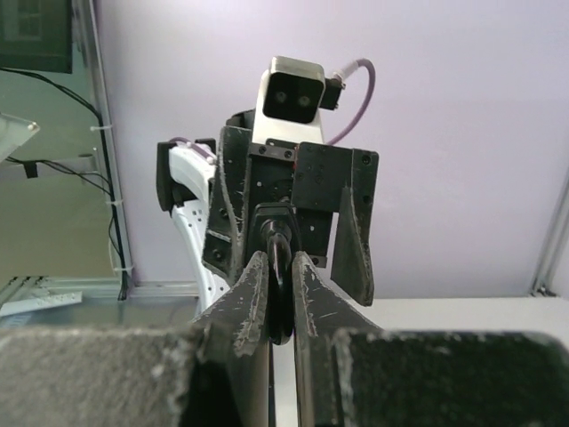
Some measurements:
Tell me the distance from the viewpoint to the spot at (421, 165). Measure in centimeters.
83.6cm
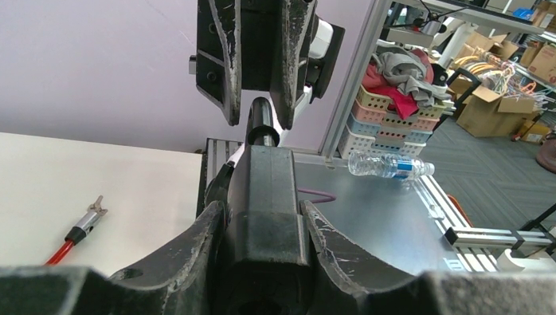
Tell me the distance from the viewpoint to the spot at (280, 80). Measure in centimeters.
17.6cm
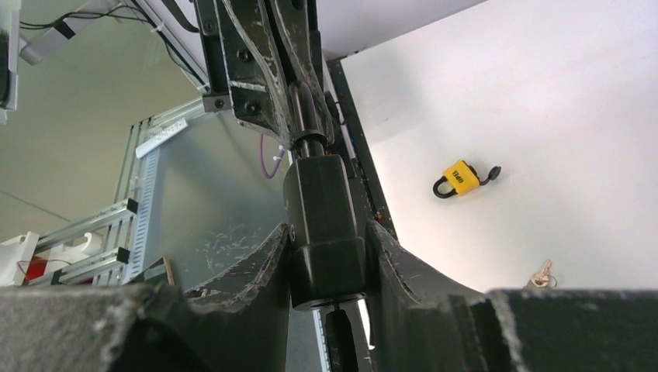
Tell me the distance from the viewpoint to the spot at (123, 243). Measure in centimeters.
70.6cm
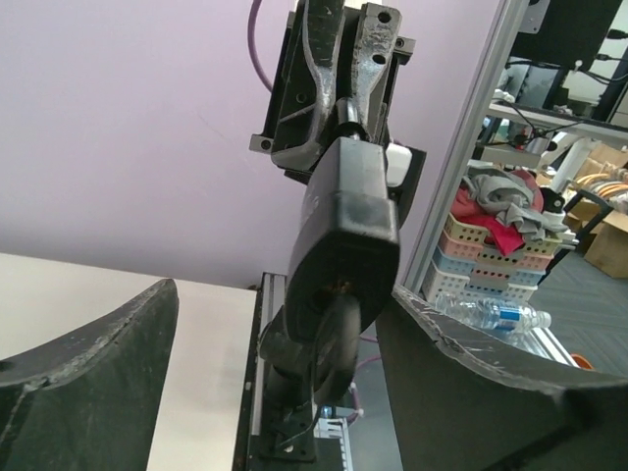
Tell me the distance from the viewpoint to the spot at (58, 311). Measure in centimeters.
65.2cm
